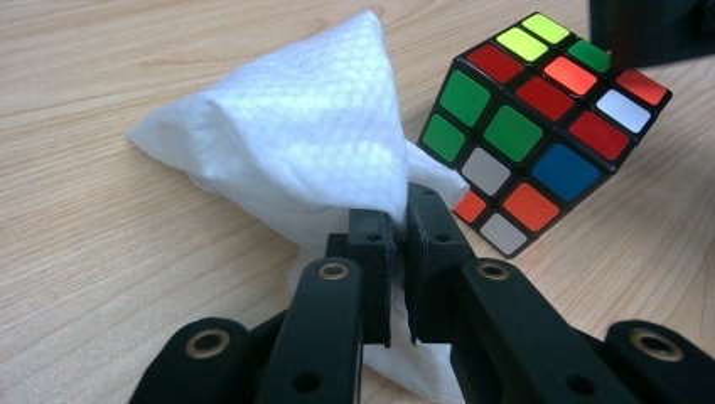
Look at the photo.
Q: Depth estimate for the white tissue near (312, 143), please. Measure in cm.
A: It's 7.7 cm away.
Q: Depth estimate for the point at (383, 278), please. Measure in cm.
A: It's 7.3 cm away.
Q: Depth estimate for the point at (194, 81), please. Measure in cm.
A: It's 16.5 cm away.
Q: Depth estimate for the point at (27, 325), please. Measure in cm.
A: It's 10.2 cm away.
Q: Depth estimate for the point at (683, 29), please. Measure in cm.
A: It's 10.0 cm away.
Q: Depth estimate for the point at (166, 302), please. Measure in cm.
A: It's 11.2 cm away.
